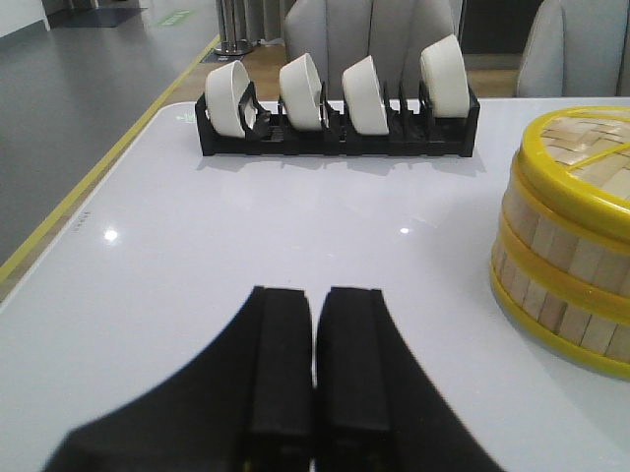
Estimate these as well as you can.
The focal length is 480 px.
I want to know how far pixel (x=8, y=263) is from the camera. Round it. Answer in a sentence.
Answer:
I'd say 1.77 m.
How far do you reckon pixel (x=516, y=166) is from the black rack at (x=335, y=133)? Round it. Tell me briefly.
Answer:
approx 0.34 m
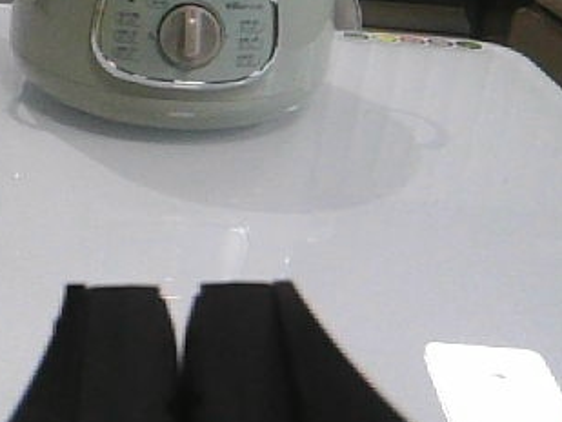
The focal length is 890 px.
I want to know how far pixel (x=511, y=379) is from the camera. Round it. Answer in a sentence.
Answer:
I'd say 0.44 m.
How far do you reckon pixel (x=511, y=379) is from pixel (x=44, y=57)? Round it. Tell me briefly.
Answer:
approx 0.36 m
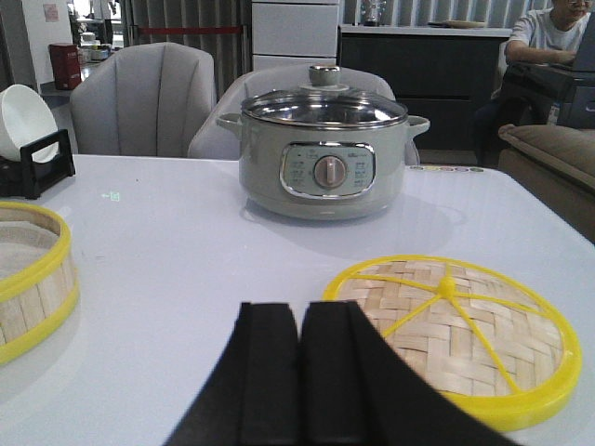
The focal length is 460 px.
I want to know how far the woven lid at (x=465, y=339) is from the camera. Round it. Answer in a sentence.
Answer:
I'd say 0.36 m.
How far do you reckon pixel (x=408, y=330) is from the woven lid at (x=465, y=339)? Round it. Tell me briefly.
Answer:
approx 0.04 m
